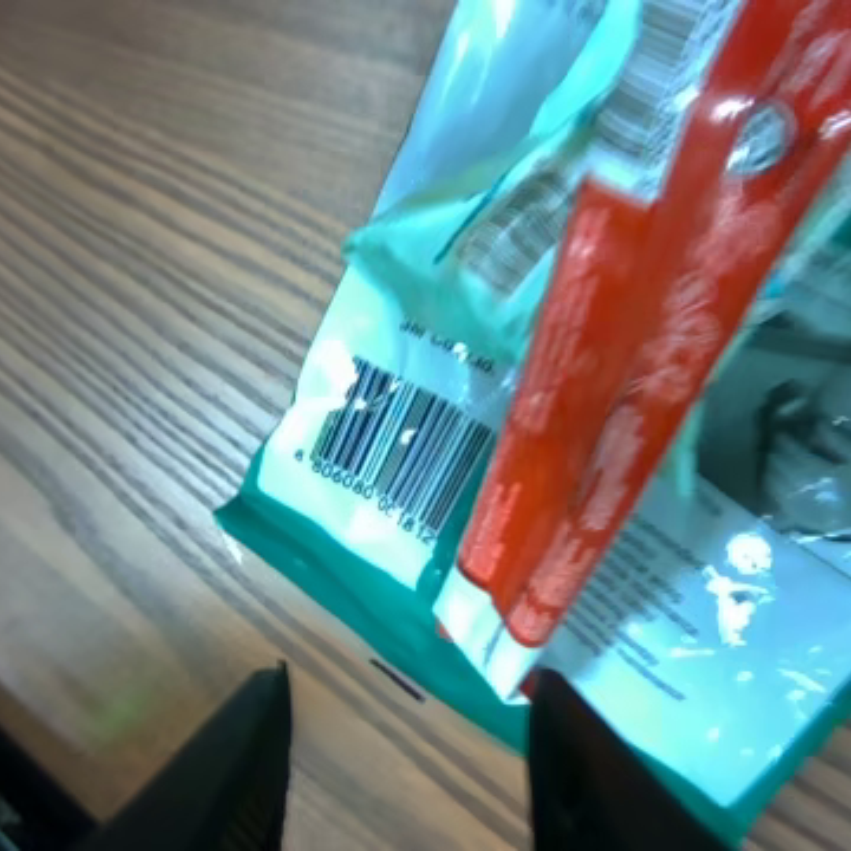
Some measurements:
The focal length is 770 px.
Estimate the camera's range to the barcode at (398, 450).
Roughly 6.9 in from the viewpoint.
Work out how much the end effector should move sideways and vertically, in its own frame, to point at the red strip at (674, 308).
Shift 1.4 in right and 1.7 in up.
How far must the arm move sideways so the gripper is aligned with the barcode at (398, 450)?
Something like 0.1 in left.
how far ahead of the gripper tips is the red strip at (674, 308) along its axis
The red strip at (674, 308): 1.1 in.
